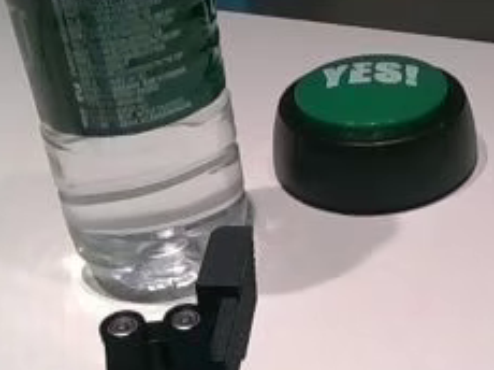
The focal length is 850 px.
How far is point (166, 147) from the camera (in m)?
0.268
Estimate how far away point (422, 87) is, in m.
0.347
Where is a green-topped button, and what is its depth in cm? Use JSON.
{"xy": [374, 127], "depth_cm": 32.7}
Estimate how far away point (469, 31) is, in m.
1.013
